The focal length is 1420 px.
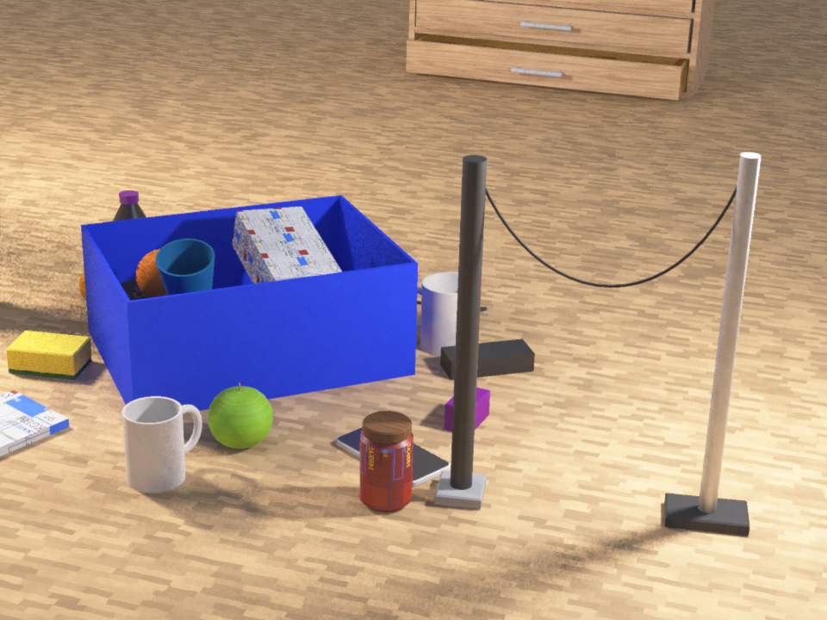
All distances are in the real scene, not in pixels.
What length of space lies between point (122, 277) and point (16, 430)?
0.36 m

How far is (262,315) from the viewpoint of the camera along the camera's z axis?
1.88m

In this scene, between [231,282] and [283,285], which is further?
[231,282]

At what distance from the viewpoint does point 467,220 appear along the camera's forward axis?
5.129ft

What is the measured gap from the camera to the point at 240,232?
6.684ft

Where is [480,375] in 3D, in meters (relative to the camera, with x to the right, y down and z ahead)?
(0.094, 0.093, 2.010)

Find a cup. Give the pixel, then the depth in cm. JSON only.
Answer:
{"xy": [186, 266], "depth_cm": 195.5}

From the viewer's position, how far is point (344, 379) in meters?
1.97

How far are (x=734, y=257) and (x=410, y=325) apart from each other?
569mm

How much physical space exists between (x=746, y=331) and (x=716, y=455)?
58.4 centimetres

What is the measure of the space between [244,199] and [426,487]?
3.575 ft

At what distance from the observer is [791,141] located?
122.30 inches

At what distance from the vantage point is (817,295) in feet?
7.59

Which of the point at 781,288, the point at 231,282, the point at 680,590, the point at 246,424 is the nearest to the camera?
the point at 680,590

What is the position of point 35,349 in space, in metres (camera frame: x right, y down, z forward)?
(-0.523, 0.054, 1.973)

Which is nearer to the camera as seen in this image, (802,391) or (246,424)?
(246,424)

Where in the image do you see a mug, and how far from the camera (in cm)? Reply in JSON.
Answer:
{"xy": [157, 443], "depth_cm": 168.0}

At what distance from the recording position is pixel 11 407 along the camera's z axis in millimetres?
1870

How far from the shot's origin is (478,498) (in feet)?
5.52
